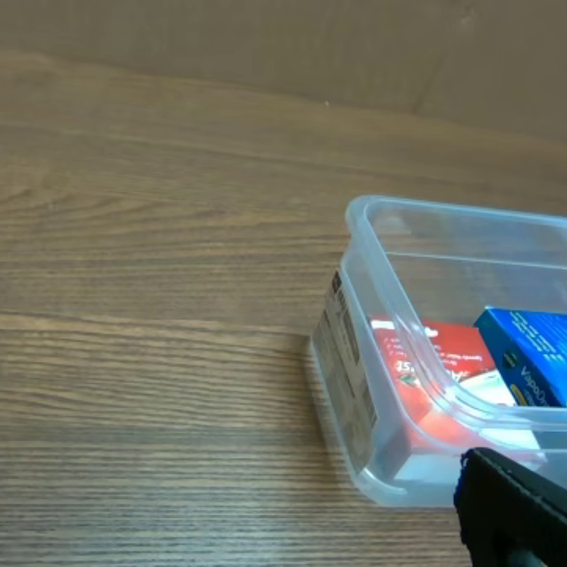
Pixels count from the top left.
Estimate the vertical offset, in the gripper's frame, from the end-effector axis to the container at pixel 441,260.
0.045 metres down
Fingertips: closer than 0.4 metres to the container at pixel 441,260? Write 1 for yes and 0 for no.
1
